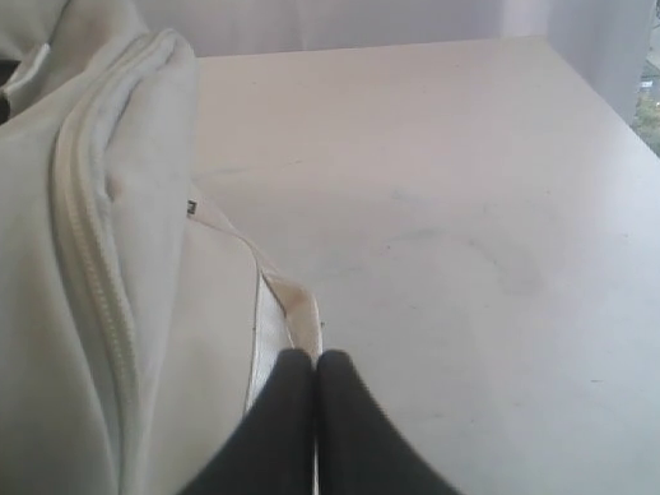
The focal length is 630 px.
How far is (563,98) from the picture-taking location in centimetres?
58.8

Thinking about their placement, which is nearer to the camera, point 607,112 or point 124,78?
point 124,78

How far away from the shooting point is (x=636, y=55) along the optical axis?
76.5 centimetres

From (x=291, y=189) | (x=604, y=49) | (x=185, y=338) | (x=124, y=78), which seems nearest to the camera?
(x=124, y=78)

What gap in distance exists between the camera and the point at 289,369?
0.107 m

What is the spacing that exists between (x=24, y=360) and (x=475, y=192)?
0.384m

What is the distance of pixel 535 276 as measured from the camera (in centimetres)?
38.8

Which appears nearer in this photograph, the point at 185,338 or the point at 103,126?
the point at 103,126

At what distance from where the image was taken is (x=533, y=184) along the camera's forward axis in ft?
1.546

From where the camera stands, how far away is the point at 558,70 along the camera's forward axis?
2.105 ft

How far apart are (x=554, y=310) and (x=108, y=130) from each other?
279mm

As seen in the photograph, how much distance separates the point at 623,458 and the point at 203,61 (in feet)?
1.920

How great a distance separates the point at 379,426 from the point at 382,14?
0.725m

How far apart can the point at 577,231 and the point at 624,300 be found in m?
0.069

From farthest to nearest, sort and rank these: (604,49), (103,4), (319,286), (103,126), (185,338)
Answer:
1. (604,49)
2. (319,286)
3. (185,338)
4. (103,4)
5. (103,126)

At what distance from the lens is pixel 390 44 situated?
0.766 m

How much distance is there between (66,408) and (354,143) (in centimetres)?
42.9

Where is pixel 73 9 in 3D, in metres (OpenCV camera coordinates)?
(-0.105, -0.097, 0.254)

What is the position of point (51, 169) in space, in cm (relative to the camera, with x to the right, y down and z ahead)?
(-6.8, -1.9, 15.2)

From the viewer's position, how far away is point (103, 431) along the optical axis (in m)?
0.137

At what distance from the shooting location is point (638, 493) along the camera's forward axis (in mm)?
274

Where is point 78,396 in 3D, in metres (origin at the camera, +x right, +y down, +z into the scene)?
(-0.053, 0.031, 0.132)

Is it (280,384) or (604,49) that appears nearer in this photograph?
(280,384)
